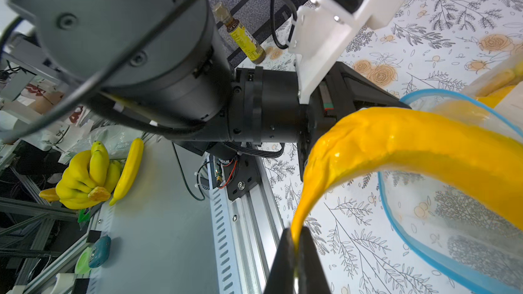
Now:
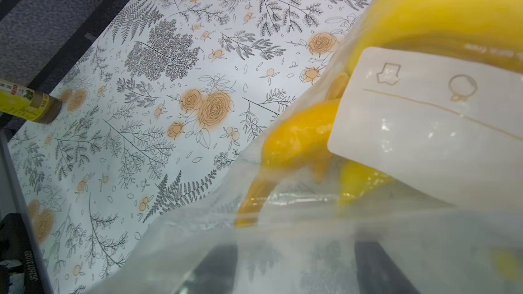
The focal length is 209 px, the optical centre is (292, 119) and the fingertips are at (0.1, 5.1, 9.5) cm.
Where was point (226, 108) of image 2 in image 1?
[390, 77]
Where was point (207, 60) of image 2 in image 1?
[378, 41]
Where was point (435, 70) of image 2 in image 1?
out of view
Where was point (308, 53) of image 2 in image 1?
[477, 49]
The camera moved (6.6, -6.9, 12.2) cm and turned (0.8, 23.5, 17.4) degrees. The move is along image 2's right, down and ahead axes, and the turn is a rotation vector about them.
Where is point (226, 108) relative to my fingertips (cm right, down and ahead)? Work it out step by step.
In image 1: (390, 77)
Lens distortion: small
Without the rotation = (390, 77) rotated by (-0.8, -23.5, -17.4) degrees = (284, 71)
Shift in x = 284 - 226 = 58 px
Pixels from centre = 284 - 292 = -8 px
Depth = (focal length * move right - pixels from centre * move ahead) / shift = (209 * 6.6 - (-8) * 12.2) / 58 = (1379.4 - (-97.6)) / 58 = 1477 / 58 = 25.5 cm
Right of the camera = (x - centre x) * depth / focal length = (226 - 292) * 25.5 / 209 = -8.1 cm
Down from the camera = (y - centre y) * depth / focal length = (108 - 119) * 25.5 / 209 = -1.3 cm
From the fingertips = (right, down, depth) - fingertips = (-8.1, -1.3, 25.5) - (0.1, 5.1, 9.5) = (-8.2, -6.4, 16.0) cm
Between the fingers? no
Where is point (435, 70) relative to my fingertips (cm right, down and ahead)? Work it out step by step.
In image 1: out of view, so can't triangulate
Depth ≈ 10.3 cm
Right of the camera = (x - centre x) * depth / focal length = (435 - 292) * 10.3 / 209 = 7.0 cm
Down from the camera = (y - centre y) * depth / focal length = (70 - 119) * 10.3 / 209 = -2.4 cm
From the fingertips = (right, down, depth) - fingertips = (7.0, -2.4, 10.3) - (0.1, 5.1, 9.5) = (6.9, -7.5, 0.8) cm
Between the fingers? no
